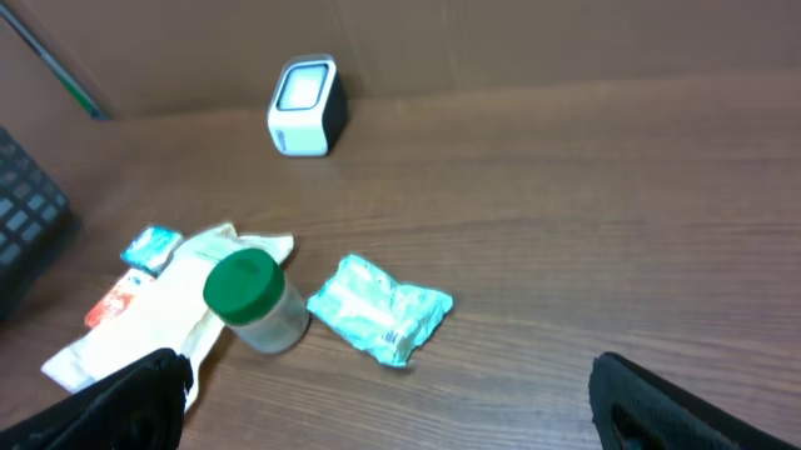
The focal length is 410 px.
Input: Suppose a light puff of air blows the teal packet at (384, 313) slightly toward the camera's left. Do the teal packet at (384, 313) and the green-lidded jar end up further apart or closer together?
a: closer together
b: further apart
Output: a
Input: If something struck the green-lidded jar on its right as seen in the photo, would the green-lidded jar move toward the middle or the edge of the frame?
a: the middle
b: the edge
Output: b
